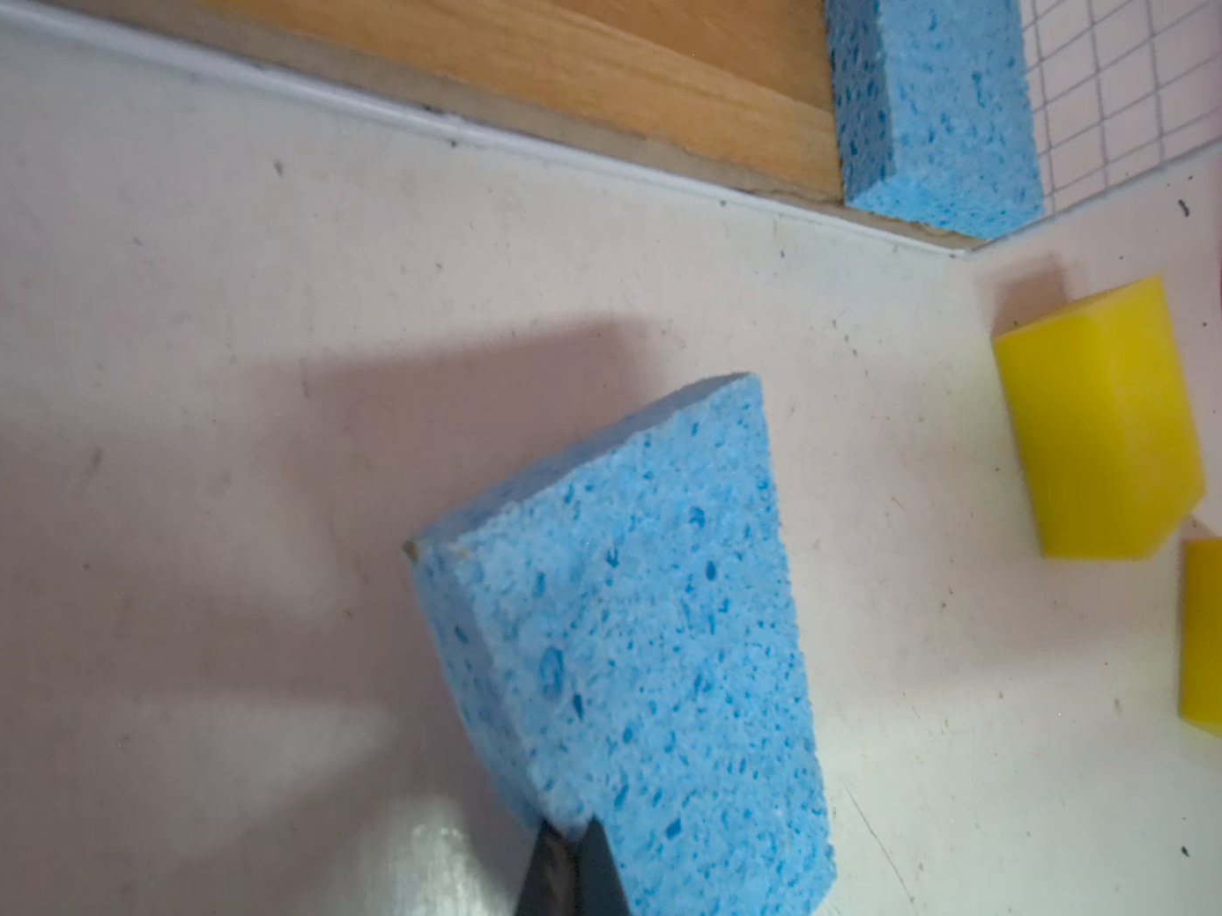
The span of the yellow sponge near (1092, 376) from edge to edge is 0.068 m.
Looking at the yellow sponge near (1092, 376) and the blue sponge near (604, 581), what sits nearer the lens is the blue sponge.
